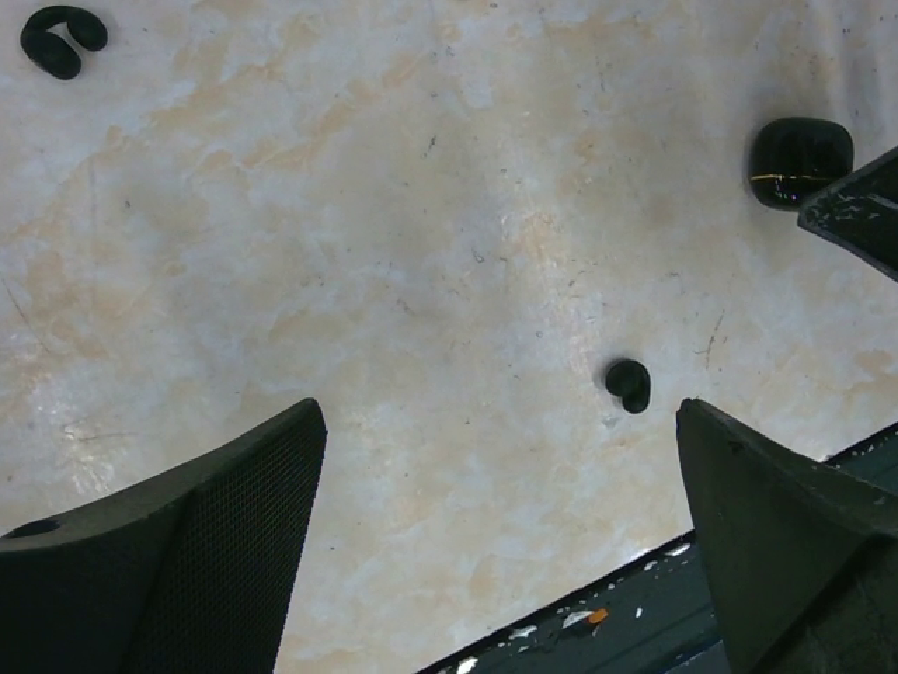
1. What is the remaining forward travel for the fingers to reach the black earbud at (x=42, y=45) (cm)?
Something like 12.8 cm.
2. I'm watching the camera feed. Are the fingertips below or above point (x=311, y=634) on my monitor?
The fingertips appear above point (x=311, y=634) in the image.
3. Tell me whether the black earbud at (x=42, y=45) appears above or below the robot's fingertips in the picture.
The black earbud at (x=42, y=45) appears above the robot's fingertips in the picture.
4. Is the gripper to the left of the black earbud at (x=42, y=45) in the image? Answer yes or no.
no
